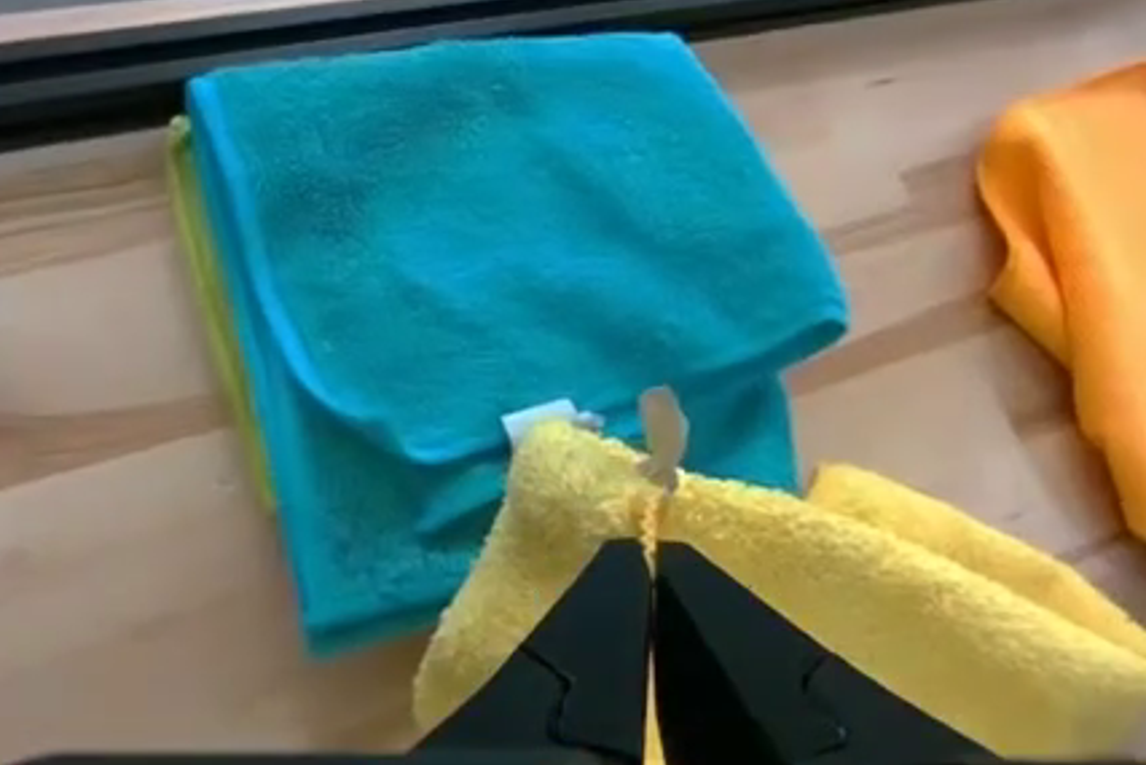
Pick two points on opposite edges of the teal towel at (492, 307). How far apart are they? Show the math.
True size ≈ 16.4 cm
Opposite edges: (246, 365), (811, 233)
Size in the image = sqrt((811 - 246)^2 + (365 - 233)^2) = 580 px
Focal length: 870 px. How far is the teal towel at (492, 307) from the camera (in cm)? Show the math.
Depth = focal length * true size / size in the image = 870 * 16.4 / 580 = 24.6 cm
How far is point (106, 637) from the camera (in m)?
0.216
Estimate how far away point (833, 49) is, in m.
0.345
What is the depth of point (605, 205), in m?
0.248
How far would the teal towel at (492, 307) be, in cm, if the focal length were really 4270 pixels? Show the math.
Depth = focal length * true size / size in the image = 4270 * 16.4 / 580 = 120.7 cm
